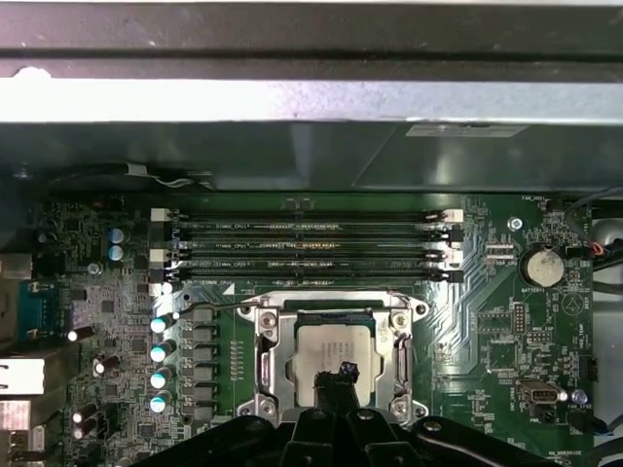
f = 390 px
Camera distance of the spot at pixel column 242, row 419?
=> 107 millimetres.
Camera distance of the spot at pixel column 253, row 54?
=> 60 millimetres.
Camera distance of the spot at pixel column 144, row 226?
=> 210 millimetres.
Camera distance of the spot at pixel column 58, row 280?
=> 209 millimetres.
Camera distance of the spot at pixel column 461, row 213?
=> 194 millimetres.
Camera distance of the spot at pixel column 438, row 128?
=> 102 millimetres.
